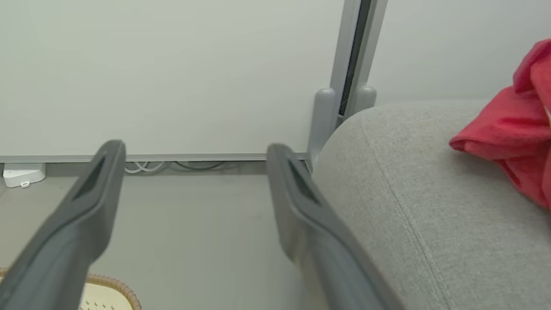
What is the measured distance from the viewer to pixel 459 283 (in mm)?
284

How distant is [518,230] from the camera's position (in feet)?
1.01

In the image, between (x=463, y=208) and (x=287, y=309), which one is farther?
(x=287, y=309)

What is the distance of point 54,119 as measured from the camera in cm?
69.2

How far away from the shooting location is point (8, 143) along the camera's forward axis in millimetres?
706

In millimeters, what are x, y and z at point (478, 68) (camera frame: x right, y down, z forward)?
(394, -171, 782)

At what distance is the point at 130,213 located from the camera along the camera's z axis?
74.3 cm

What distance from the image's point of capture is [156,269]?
645 millimetres

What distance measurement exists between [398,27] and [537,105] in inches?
17.25

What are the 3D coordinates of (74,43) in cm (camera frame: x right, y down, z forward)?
(-37.6, -21.2, 60.7)

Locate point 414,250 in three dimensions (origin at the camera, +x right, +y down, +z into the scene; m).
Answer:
(0.109, 0.076, 0.318)

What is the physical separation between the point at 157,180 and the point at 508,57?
30.59 inches

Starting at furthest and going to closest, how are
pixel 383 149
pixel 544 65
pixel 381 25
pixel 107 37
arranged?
pixel 381 25
pixel 107 37
pixel 383 149
pixel 544 65

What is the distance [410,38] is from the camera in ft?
2.37

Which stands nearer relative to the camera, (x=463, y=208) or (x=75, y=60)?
(x=463, y=208)

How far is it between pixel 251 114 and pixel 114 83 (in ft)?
0.96

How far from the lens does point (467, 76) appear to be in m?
0.79

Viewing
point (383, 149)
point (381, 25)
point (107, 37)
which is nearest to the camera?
point (383, 149)

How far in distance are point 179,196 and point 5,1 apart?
52.4cm

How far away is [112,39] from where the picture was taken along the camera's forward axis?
61.6 cm

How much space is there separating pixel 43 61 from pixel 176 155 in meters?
0.34

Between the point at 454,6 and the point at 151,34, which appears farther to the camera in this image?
the point at 454,6

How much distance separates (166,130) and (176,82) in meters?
0.12
